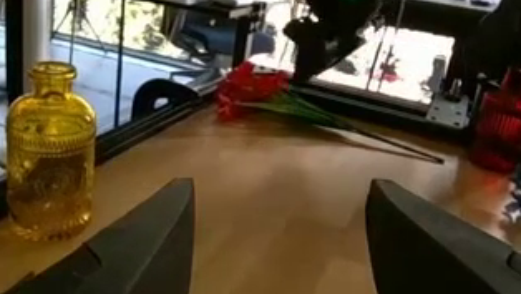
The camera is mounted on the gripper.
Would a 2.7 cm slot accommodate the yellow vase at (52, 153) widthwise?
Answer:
No.
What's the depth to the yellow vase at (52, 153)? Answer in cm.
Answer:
37.3 cm.
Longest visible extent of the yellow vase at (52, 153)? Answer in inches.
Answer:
5.1 in.
